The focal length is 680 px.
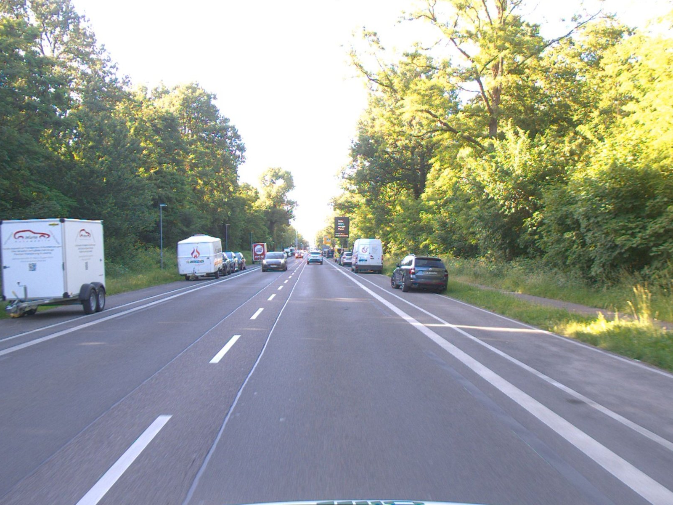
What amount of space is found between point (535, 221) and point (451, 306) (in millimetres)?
14166

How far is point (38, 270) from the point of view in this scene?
16.5m

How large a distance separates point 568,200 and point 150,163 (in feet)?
154

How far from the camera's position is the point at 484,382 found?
814 cm

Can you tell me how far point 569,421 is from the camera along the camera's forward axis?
250 inches

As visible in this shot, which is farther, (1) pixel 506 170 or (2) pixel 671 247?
(1) pixel 506 170

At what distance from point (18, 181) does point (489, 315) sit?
2683 cm

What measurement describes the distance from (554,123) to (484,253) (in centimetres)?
846

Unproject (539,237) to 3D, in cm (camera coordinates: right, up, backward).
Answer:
(960, 66, -3208)

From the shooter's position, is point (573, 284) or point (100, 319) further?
point (573, 284)

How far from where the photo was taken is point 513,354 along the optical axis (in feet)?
34.2

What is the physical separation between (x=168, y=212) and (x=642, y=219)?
6079 cm

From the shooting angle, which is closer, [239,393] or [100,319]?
[239,393]

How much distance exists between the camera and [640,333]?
1247 centimetres

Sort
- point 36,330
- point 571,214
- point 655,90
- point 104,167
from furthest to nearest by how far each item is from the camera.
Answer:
point 104,167 > point 571,214 > point 655,90 > point 36,330

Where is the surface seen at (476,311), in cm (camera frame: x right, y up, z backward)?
(371, -149, -1804)

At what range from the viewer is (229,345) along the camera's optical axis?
10892mm

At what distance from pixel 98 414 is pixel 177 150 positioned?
233 feet

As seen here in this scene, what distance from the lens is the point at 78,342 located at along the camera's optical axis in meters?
11.9

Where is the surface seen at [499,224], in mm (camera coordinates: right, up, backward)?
(8146, 1356, -33850)

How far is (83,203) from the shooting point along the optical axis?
1497 inches

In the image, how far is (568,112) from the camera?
40.8 m

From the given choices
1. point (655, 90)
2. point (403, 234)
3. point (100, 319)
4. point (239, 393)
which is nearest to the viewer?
point (239, 393)
